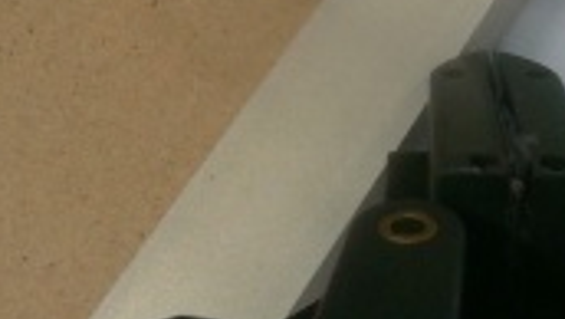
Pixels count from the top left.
What is the distance between the camera and pixel 248,307? In cm, please. -> approx. 11.3 cm
What is the distance between the camera and pixel 116,162? In cm, please. -> approx. 15.1 cm
What is the distance between the camera and pixel 1,1? In cm, please. -> approx. 17.3 cm
